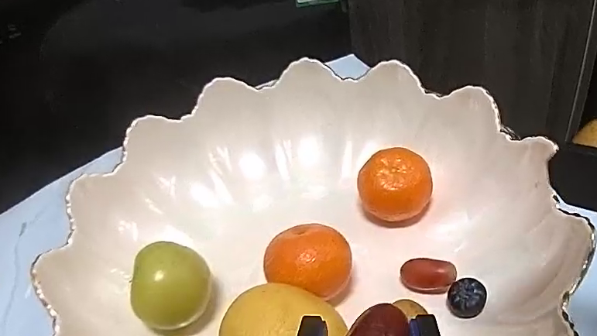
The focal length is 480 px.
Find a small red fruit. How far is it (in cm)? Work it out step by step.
Location: (429, 275)
Endpoints: (399, 276), (456, 276)
Apparent size = 456 − 399 = 57 px
Physical size ≈ 3.0 cm
Depth = focal length × physical size ÷ apparent size = 480 × 3.0 ÷ 57 = 25.3 cm
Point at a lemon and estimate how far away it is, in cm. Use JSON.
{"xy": [272, 331], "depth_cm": 19.0}
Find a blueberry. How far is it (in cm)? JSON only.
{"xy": [466, 296], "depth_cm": 24.0}
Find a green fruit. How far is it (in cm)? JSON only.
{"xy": [169, 285], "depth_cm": 22.5}
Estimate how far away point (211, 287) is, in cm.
27.0
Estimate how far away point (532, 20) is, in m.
0.517
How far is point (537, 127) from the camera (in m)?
0.642
